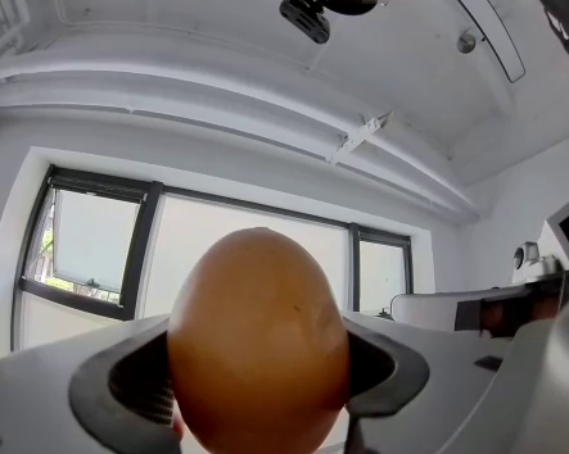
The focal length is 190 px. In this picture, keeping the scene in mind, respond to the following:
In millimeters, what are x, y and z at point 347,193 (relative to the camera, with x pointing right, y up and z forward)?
(478, 253, 1441)

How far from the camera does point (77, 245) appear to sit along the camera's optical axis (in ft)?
3.106

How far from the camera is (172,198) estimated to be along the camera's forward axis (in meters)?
1.222

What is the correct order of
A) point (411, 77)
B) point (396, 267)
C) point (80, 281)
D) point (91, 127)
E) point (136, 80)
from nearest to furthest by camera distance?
point (136, 80) < point (91, 127) < point (80, 281) < point (411, 77) < point (396, 267)

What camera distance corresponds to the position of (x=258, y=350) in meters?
0.063

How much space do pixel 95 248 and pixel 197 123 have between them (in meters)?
1.146

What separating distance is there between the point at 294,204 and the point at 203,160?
69.5 cm

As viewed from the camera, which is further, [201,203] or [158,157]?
[201,203]

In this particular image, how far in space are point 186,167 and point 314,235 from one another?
1.116 meters

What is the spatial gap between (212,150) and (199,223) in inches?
20.39

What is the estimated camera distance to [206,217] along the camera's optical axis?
4.271 feet

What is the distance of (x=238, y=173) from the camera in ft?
3.612

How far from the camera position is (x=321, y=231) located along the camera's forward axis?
1.685 metres

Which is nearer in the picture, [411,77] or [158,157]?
[158,157]

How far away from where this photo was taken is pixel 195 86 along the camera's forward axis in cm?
73.1

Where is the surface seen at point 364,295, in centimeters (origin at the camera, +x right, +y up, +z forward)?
(71.9, -61.3, 167.0)

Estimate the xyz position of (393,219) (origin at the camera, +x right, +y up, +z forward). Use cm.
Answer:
(95.4, 5.4, 161.7)

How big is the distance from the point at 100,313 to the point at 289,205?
1456 millimetres

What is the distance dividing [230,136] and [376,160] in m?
0.945

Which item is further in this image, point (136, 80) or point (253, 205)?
point (253, 205)

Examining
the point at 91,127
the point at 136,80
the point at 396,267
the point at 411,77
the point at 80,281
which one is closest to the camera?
the point at 136,80

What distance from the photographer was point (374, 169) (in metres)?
1.245

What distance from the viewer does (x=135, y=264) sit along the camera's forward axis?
954mm
